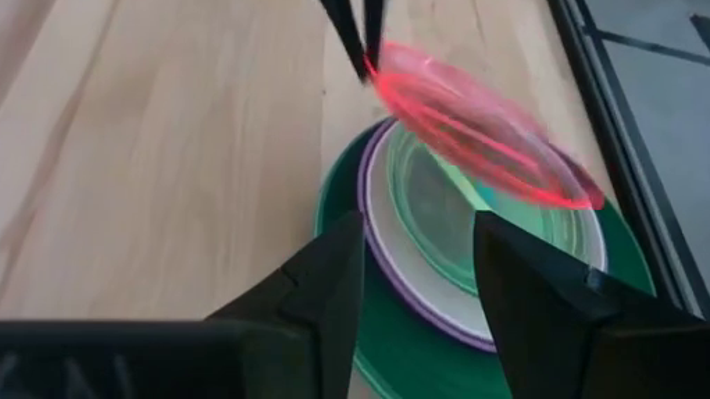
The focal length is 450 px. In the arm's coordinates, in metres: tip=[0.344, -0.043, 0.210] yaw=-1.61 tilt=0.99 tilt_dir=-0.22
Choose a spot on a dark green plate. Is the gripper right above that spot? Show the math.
Dark green plate: at (416, 363)
Spot straight below the gripper: (298, 369)
Gap right in the picture ≈ 0.060 m
Gap up in the picture ≈ -0.001 m
Picture right, in the arm's axes = (cos(yaw), sin(yaw)) = (cos(-1.61), sin(-1.61)) = (-0.039, -0.999)
Picture up, in the arm's axes = (-sin(yaw), cos(yaw)) = (0.999, -0.039)
Move = gap right × picture right + gap up × picture up = 0.060 × (-0.039, -0.999) + (-0.001) × (0.999, -0.039) = (-0.003, -0.060) m
Goal = tip + move = (0.344, -0.043) + (-0.003, -0.060) = (0.341, -0.103) m
Distance to move = √((-0.003)² + (-0.060)²) = 0.060 m
Lined up (within 0.02 m)? 0.060 ≥ 0.02, so no
